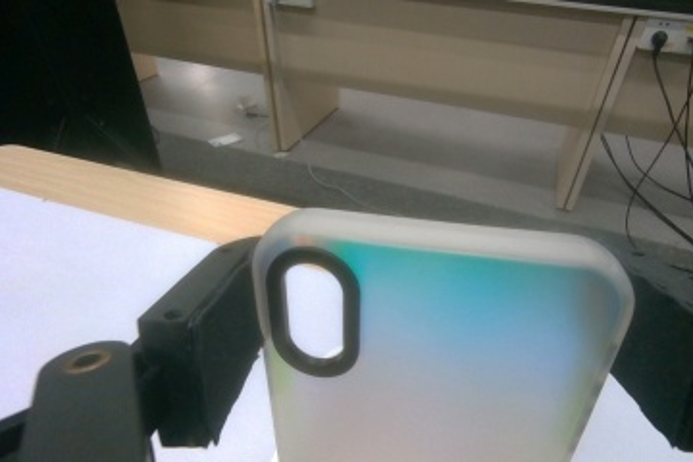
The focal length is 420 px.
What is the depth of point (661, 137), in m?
1.315
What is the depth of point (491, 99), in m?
1.442
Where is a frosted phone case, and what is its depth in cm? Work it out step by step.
Position in the image: (487, 314)
Endpoints: (266, 335), (622, 335)
Span in the image = 622 - 266 = 356 px
Real span ~ 6.8 cm
Distance from the camera = focal length * real span / span in the image = 420 * 6.8 / 356 = 8.0 cm
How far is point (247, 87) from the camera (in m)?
2.348
